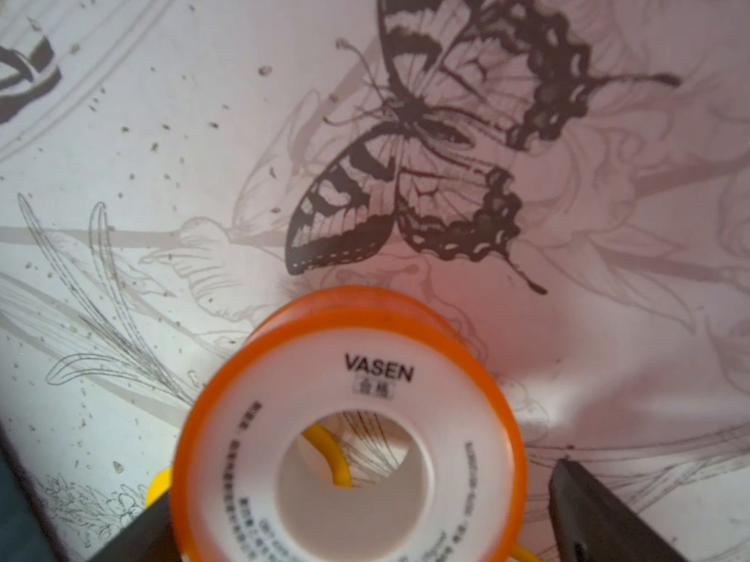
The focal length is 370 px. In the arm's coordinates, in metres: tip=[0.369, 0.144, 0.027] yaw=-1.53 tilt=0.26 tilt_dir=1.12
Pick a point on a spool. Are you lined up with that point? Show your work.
Spool: pixel (284, 540)
Spot straight below the gripper: (385, 486)
Offset right in the image: about -0.017 m
Offset up in the image: about 0.003 m
Image right, in the arm's axes = (cos(yaw), sin(yaw)) = (cos(-1.53), sin(-1.53)) = (0.041, -0.999)
Image up, in the arm's axes = (-sin(yaw), cos(yaw)) = (0.999, 0.041)
Move = offset right * image right + offset up * image up = -0.017 * (0.041, -0.999) + 0.003 * (0.999, 0.041) = (0.002, 0.017) m
Goal = tip + move = (0.369, 0.144) + (0.002, 0.017) = (0.371, 0.161) m
Length of the move = sqrt(0.002^2 + 0.017^2) = 0.017 m
Lined up (within 0.02 m)? 0.017 < 0.02, so yes
